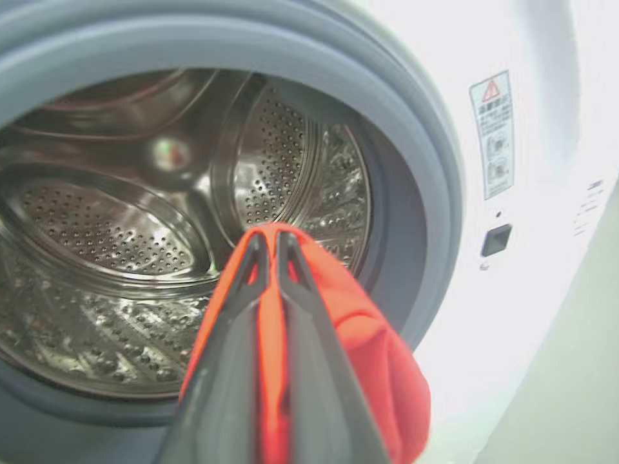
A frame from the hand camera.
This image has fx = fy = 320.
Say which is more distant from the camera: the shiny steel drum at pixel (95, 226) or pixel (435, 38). The shiny steel drum at pixel (95, 226) is further away.
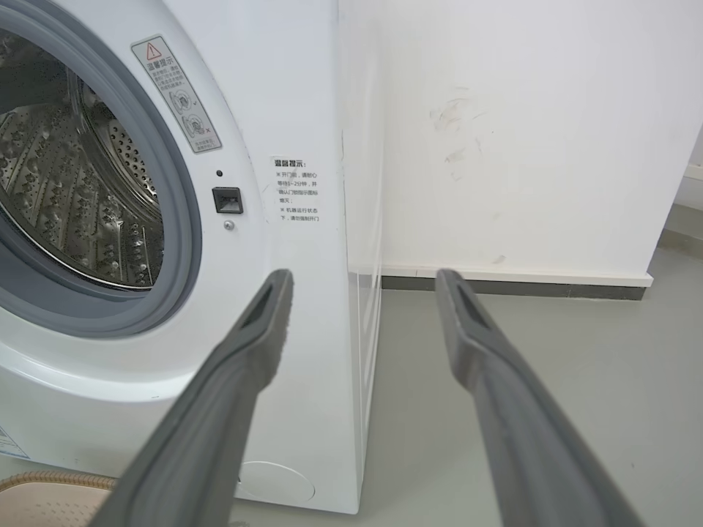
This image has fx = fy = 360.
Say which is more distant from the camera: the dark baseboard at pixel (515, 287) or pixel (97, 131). The dark baseboard at pixel (515, 287) is further away.
